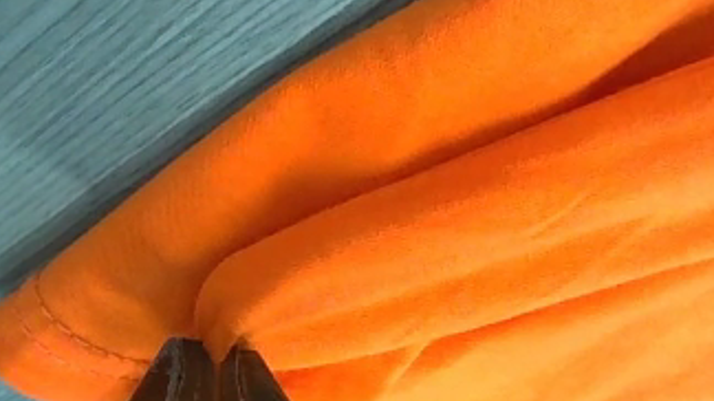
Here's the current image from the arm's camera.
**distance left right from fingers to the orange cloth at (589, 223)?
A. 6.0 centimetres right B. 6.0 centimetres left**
A. 6.0 centimetres right

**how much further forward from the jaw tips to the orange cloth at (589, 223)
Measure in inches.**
0.3 inches

